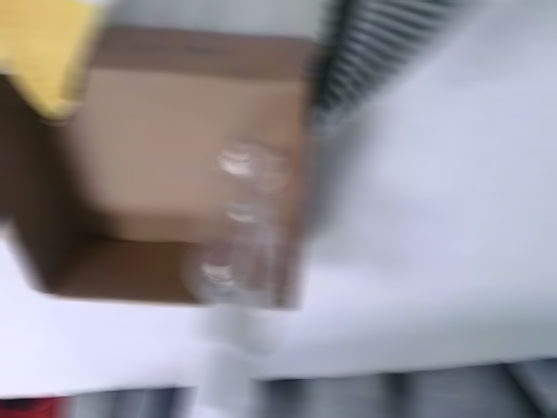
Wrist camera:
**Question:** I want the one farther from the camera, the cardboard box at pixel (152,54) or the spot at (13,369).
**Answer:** The spot at (13,369)

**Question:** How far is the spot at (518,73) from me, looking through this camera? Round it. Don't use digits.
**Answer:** Twenty-one centimetres

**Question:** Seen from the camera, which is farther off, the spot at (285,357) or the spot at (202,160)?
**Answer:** The spot at (285,357)

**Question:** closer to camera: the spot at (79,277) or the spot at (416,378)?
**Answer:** The spot at (79,277)

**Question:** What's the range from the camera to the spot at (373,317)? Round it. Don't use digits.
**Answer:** Thirty-five centimetres

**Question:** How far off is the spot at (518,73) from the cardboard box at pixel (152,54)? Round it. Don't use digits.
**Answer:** Eighteen centimetres

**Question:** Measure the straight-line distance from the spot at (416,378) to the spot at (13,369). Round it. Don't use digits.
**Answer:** Forty centimetres

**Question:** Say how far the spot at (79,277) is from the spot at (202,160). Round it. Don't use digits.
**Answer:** Eleven centimetres

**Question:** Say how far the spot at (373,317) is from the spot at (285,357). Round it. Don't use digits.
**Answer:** Ten centimetres

